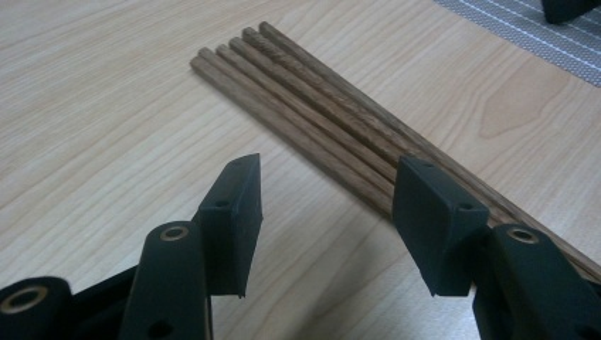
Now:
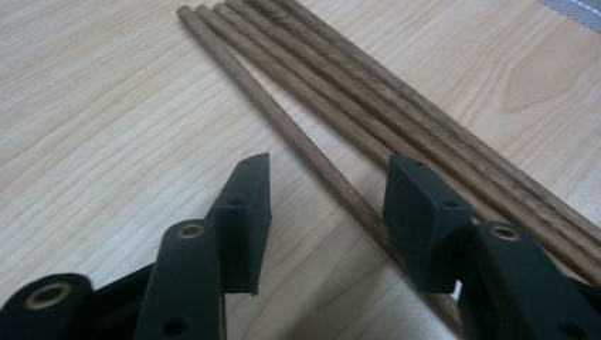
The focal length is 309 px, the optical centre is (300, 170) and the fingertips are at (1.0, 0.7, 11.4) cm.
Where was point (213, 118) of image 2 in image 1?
[218, 146]
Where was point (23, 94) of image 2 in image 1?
[45, 126]
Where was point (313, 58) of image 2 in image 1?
[309, 92]
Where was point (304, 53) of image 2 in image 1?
[300, 87]
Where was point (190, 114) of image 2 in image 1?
[198, 142]
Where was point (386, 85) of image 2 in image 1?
[374, 116]
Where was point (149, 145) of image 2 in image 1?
[161, 171]
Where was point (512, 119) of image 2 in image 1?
[487, 145]
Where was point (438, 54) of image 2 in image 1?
[421, 87]
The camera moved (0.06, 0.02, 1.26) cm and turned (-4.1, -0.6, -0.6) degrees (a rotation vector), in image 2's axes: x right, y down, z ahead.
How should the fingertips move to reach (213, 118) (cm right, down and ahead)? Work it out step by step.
Same point in image 1: (218, 146)
Lens distortion: small
With the camera's turn undone = (218, 146) rotated by (4.1, 0.6, 0.6) degrees = (221, 123)
Parallax in x = 221 − 213 = 8 px, too small to triangulate
Depth by eye ≈ 12.8 cm
Right of the camera = (x − centre x) × depth ÷ focal length = (213 − 300) × 12.8 ÷ 309 = -3.6 cm
Down from the camera = (y − centre y) × depth ÷ focal length = (118 − 170) × 12.8 ÷ 309 = -2.2 cm
From the fingertips = (right, down, depth) − fingertips = (-3.6, -2.2, 12.8) − (1.0, 0.7, 11.4) = (-4.6, -2.9, 1.4) cm
Would the fingertips close on that exact spot? no
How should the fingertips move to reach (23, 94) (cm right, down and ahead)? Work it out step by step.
Same point in image 1: (45, 126)
Lens distortion: small
With the camera's turn undone = (45, 126) rotated by (4.1, 0.6, 0.6) degrees = (48, 101)
Parallax in x = 48 − 23 = 25 px
Pixels from centre = 48 − 300 = -252 px
Depth = (focal length × move right − pixels from centre × move ahead) ÷ parallax = (309 × 0.06 − (-252) × 1.26) ÷ 25 = (18.54 − (-317.52)) ÷ 25 = 336.06 ÷ 25 = 13.4 cm
Right of the camera ≈ -12.2 cm
Down from the camera ≈ -3.3 cm
From the fingertips = (right, down, depth) − fingertips = (-12.2, -3.3, 13.4) − (1.0, 0.7, 11.4) = (-13.2, -4.0, 2.0) cm
Would the fingertips close on that exact spot? no
